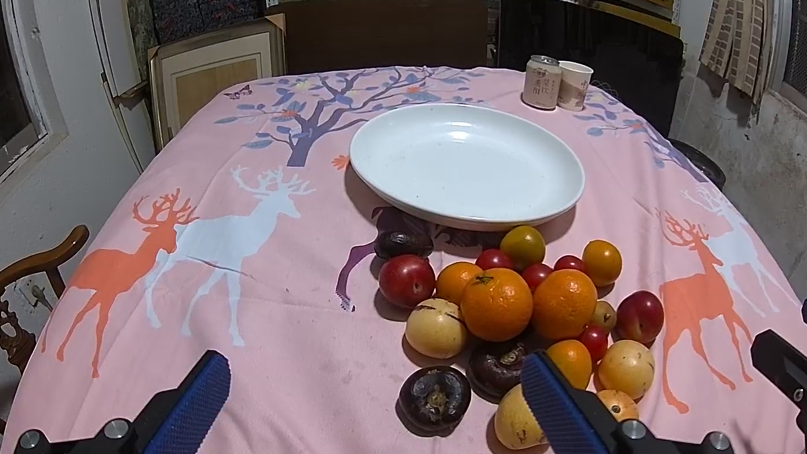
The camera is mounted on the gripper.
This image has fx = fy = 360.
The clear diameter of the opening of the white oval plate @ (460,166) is 24.8 cm.
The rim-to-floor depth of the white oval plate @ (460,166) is 2.9 cm.
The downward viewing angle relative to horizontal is 40°.
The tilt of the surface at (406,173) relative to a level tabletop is 2°.
